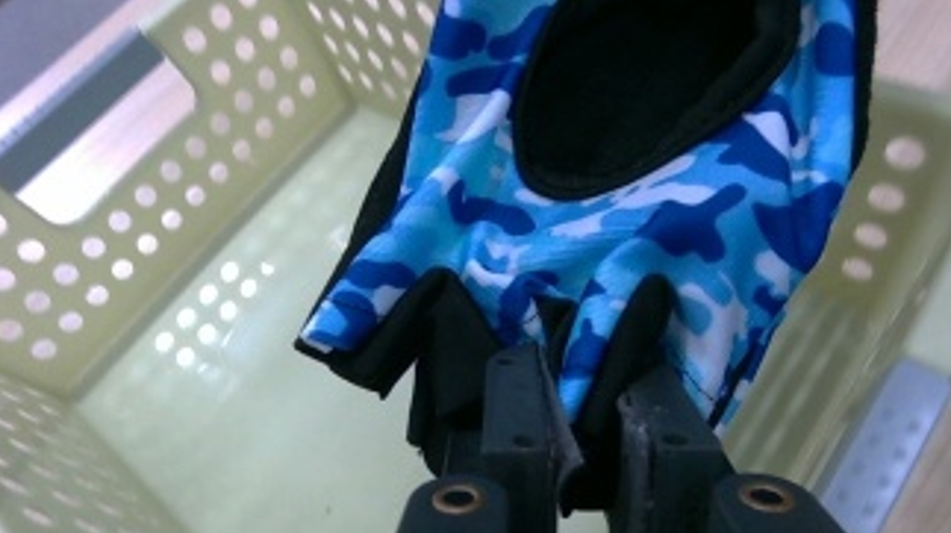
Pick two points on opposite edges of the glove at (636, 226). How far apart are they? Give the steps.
Real size ≈ 6.3 cm
Edge pixels: (400, 124), (789, 292)
Apparent size = √((789 − 400)² + (292 − 124)²) = 424 px
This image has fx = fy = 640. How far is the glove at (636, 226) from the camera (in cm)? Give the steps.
Depth = focal length × real size ÷ apparent size = 640 × 6.3 ÷ 424 = 9.5 cm
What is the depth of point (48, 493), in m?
0.181
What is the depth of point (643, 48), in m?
0.096
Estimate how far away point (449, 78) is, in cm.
9.5
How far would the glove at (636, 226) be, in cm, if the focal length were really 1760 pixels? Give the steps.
Depth = focal length × real size ÷ apparent size = 1760 × 6.3 ÷ 424 = 26.2 cm
